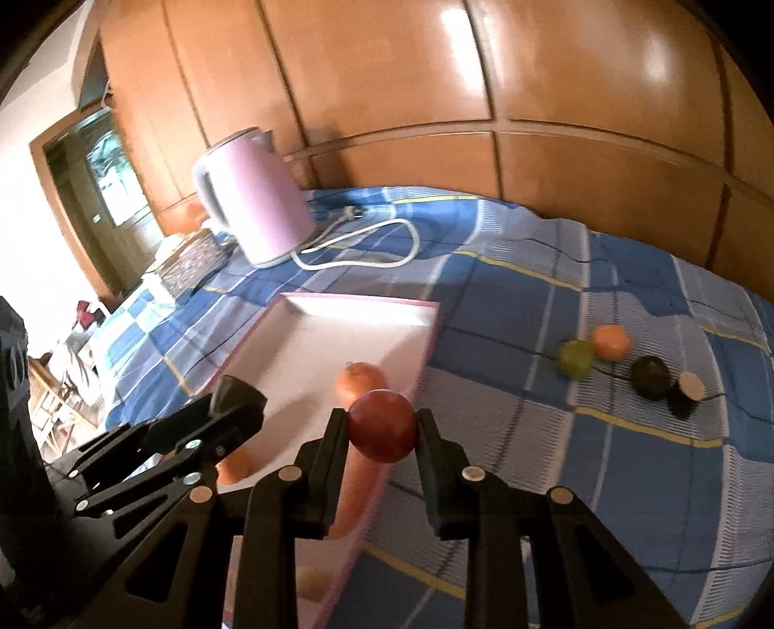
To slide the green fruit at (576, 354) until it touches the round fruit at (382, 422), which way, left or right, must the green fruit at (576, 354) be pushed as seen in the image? left
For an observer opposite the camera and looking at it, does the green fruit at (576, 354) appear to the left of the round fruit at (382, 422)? yes
